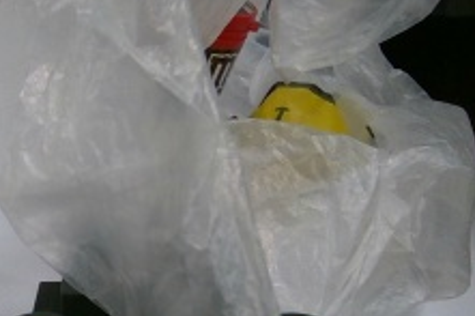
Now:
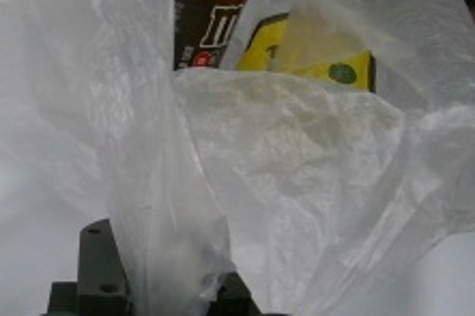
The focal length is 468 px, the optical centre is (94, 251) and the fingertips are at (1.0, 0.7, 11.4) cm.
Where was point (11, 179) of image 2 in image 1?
[17, 205]
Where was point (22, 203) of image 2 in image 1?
[27, 228]
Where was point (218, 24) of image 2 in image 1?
[214, 70]
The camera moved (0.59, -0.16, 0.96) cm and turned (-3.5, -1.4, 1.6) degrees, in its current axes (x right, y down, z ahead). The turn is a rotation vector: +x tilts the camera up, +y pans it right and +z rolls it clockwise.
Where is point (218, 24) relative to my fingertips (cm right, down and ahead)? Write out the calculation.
Match in image 1: (214, 70)
Lens distortion: small
Without the rotation = (214, 70) rotated by (3.5, 1.4, -1.6) degrees = (224, 31)
Parallax in y = 31 − 24 = 7 px, too small to triangulate
Depth ≈ 20.9 cm
Right of the camera = (x − centre x) × depth ÷ focal length = (218 − 94) × 20.9 ÷ 468 = 5.5 cm
Down from the camera = (y − centre y) × depth ÷ focal length = (24 − 251) × 20.9 ÷ 468 = -10.1 cm
From the fingertips = (right, down, depth) − fingertips = (5.5, -10.1, 20.9) − (1.0, 0.7, 11.4) = (4.5, -10.8, 9.5) cm
Between the fingers? no
